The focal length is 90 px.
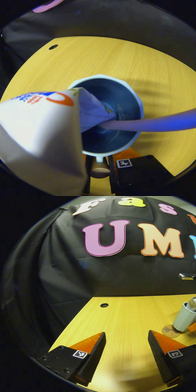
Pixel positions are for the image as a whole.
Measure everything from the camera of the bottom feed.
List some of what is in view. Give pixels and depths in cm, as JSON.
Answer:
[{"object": "cup", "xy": [184, 319], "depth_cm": 16.9}, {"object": "yellow wooden desktop", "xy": [127, 315], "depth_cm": 39.4}, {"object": "round brown coaster", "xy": [170, 331], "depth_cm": 22.4}]

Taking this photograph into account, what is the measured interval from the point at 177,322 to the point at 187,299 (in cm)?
41.0

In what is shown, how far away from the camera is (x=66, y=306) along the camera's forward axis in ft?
2.353

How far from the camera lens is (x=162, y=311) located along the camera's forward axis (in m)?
0.351

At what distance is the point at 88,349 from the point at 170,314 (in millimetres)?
431

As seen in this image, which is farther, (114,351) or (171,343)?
(114,351)

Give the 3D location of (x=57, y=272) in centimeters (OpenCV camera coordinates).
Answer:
(-32.9, -18.2, 60.2)

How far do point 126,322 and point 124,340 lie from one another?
0.107 m

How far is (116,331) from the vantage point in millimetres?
311

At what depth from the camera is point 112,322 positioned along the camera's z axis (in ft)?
1.201

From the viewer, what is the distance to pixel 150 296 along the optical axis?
1.798 ft

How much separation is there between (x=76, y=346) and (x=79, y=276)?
55.4 cm

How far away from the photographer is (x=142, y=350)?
19.4 centimetres

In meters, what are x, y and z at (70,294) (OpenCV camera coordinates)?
(-0.218, 0.001, 0.664)

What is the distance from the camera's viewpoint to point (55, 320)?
769 millimetres

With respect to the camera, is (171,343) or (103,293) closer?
(171,343)

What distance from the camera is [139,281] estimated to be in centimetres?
53.1

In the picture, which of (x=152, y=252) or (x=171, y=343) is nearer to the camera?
(x=171, y=343)
